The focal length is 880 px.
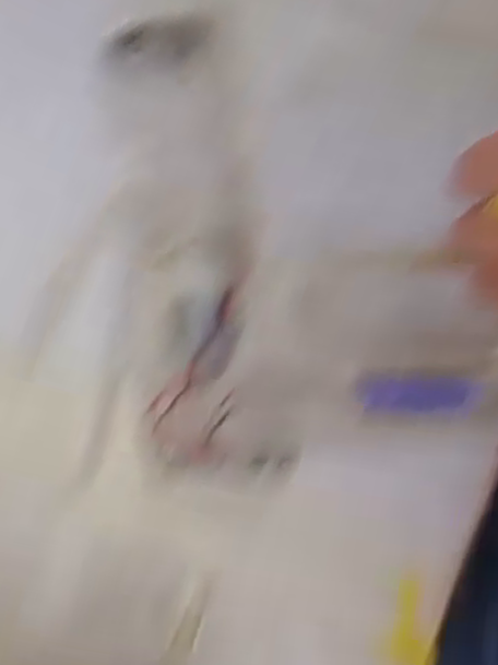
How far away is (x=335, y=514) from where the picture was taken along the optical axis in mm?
405

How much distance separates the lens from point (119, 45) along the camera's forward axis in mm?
390

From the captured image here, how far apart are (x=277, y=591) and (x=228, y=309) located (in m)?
0.132

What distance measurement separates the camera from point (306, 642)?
402 mm

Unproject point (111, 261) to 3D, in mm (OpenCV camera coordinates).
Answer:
(-60, -31, 382)

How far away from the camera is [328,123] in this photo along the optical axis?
0.437 m

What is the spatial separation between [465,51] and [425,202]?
8.0 cm

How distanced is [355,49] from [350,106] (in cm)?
2.9

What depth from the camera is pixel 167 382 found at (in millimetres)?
388

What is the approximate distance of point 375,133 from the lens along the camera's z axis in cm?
44.2

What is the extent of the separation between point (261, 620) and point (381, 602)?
56mm

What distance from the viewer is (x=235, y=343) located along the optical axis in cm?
38.7

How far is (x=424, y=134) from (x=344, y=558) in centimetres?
21.1

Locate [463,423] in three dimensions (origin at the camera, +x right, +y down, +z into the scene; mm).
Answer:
(95, 40, 395)

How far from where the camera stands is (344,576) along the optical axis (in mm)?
406

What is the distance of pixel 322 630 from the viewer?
1.324 feet

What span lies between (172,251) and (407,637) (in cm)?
20.5

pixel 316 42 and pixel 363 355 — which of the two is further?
pixel 316 42

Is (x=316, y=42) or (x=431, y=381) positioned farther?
(x=316, y=42)

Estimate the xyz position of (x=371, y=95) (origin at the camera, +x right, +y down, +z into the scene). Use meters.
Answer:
(0.061, -0.119, 0.442)
